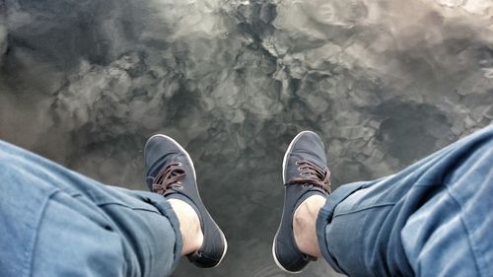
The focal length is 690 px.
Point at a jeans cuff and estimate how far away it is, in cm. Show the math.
Pixel: (328, 219)
Opposite edges: (323, 257), (342, 185)
Apparent span = √((342 − 323)² + (257 − 185)²) = 74 px
Actual span ≈ 12.7 cm
Distance = focal length × actual span / apparent span = 690 × 12.7 / 74 = 118.4 cm
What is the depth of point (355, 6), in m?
1.553
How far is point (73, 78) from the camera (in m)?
1.493
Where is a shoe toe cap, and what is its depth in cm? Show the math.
Pixel: (159, 149)
Opposite edges: (144, 159), (174, 141)
Apparent span = √((174 − 144)² + (159 − 141)²) = 35 px
Actual span ≈ 7.1 cm
Distance = focal length × actual span / apparent span = 690 × 7.1 / 35 = 140.0 cm
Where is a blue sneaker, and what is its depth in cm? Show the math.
Pixel: (297, 191)
Opposite edges: (285, 270), (312, 132)
Apparent span = √((312 − 285)² + (270 − 132)²) = 141 px
Actual span ≈ 28.4 cm
Distance = focal length × actual span / apparent span = 690 × 28.4 / 141 = 139.0 cm
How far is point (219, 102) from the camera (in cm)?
148.4
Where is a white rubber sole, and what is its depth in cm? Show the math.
Pixel: (284, 181)
Opposite edges: (279, 267), (296, 135)
Apparent span = √((296 − 279)² + (267 − 135)²) = 133 px
Actual span ≈ 28.1 cm
Distance = focal length × actual span / apparent span = 690 × 28.1 / 133 = 145.8 cm
